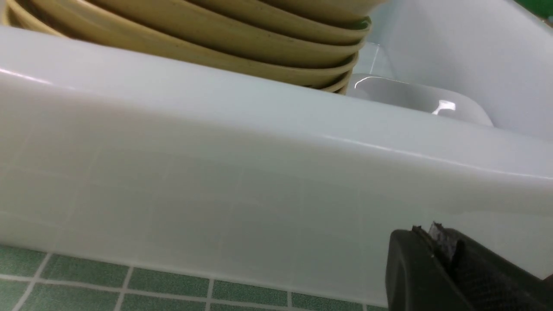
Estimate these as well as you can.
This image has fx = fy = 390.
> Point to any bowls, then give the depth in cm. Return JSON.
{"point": [259, 43], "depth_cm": 17.8}
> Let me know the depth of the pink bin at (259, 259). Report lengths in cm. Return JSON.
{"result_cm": null}
